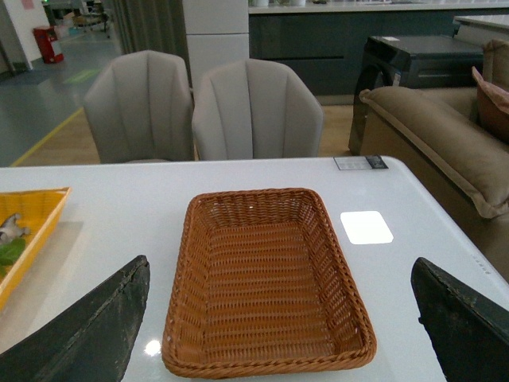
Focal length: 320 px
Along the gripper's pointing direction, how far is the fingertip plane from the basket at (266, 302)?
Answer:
Approximately 9.9 inches.
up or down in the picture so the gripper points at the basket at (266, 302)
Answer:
Down.
